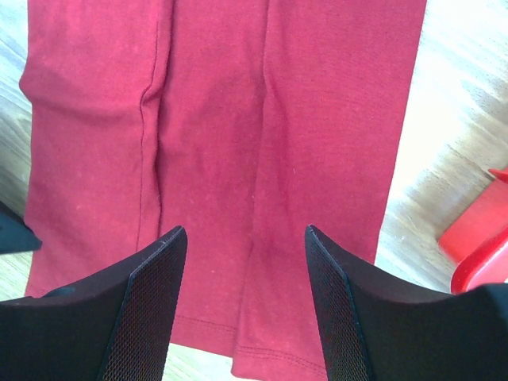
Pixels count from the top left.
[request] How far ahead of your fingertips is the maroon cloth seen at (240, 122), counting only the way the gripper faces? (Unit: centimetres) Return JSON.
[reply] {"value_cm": 10}
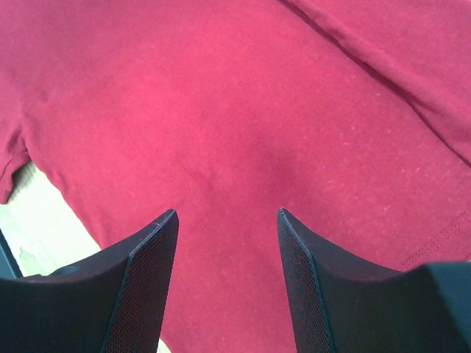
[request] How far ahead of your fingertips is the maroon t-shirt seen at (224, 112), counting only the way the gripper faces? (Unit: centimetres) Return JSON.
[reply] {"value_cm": 15}
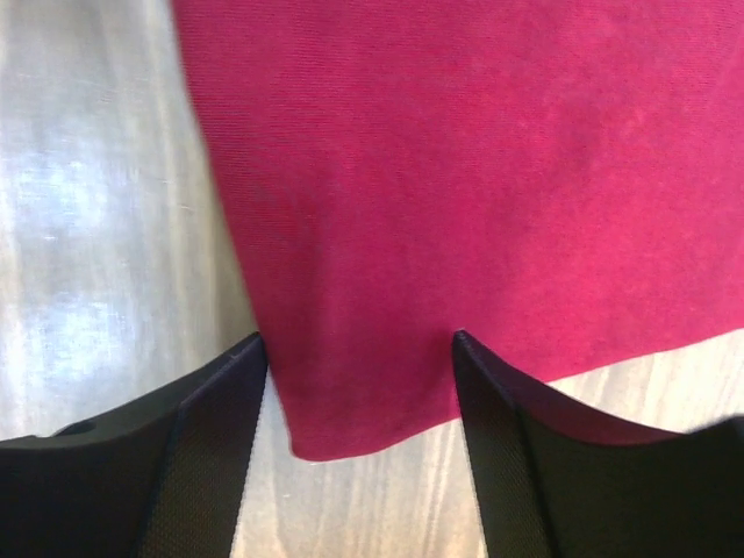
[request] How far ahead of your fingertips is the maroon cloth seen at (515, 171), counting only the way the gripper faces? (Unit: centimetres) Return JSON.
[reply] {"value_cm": 4}
